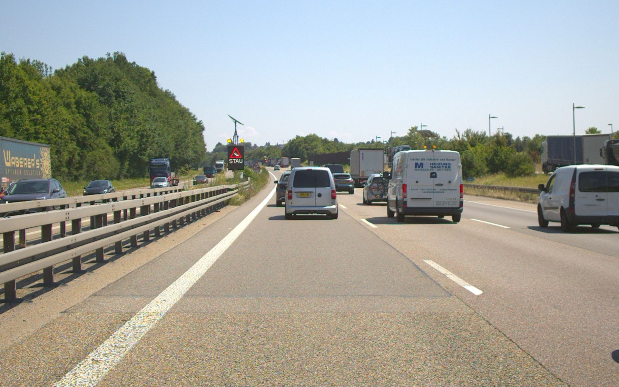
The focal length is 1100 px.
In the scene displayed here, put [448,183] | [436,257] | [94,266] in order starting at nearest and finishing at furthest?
[94,266] → [436,257] → [448,183]

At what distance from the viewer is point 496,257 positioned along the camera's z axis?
2005cm

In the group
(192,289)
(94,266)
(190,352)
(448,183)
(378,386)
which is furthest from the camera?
(448,183)

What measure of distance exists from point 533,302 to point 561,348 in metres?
3.57

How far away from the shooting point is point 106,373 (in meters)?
8.47

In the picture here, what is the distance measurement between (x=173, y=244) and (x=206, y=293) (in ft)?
32.8

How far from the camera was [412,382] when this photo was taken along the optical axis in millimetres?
8200

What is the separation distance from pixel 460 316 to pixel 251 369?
13.0 feet

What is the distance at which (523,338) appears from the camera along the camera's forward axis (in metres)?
10.4

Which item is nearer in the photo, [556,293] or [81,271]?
[556,293]

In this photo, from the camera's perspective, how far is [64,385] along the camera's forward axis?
8078mm

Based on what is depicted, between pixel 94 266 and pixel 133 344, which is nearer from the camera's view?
pixel 133 344

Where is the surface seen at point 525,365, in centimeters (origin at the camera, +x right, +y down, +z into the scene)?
(176, 141, 891)

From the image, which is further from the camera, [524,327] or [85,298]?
[85,298]

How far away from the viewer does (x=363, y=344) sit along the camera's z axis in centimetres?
1000

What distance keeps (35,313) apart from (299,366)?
4.47 m

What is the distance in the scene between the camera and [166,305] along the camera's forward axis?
42.0 ft

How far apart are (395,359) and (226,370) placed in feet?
4.90

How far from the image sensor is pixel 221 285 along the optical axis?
15118 mm

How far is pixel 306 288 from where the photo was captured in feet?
48.4

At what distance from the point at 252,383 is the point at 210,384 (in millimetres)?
315

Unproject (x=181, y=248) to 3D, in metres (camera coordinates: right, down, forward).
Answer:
(-2.59, 1.20, 22.79)

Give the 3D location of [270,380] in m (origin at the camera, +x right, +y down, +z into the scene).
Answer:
(-0.28, 1.42, 8.27)
